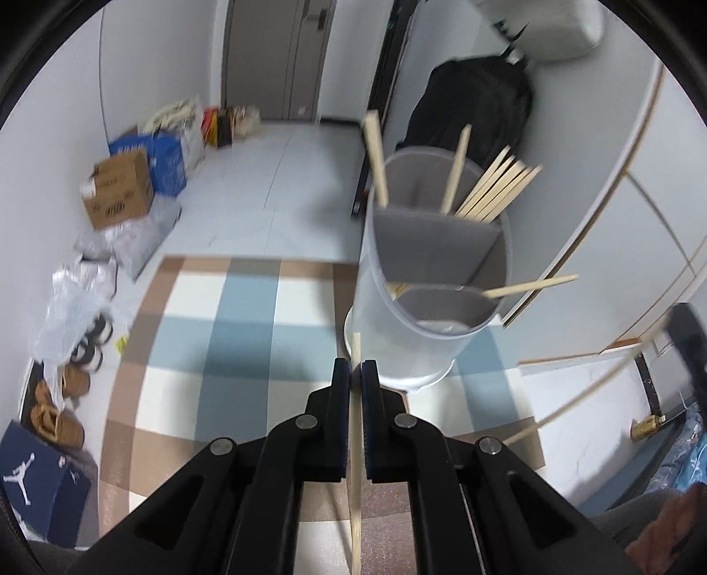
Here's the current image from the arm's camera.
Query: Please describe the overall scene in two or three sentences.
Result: A black gripper is positioned above a surface covered with a checked cloth in brown, blue and white, on which a grey divided container holds several light-coloured sticks. Beyond it lies a room with a pale, shiny floor and a grey door at the far end. Boxes, bags and footwear are gathered along the left wall.
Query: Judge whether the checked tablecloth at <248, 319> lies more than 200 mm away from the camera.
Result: Yes
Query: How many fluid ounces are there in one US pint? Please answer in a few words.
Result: 16 US fluid ounces.
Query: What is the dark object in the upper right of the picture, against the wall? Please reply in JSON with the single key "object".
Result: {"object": "black backpack"}
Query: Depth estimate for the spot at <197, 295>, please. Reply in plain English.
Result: The distance from the camera to the spot at <197, 295> is 290 mm.
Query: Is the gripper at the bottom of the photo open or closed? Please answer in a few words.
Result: Closed, or nearly so.
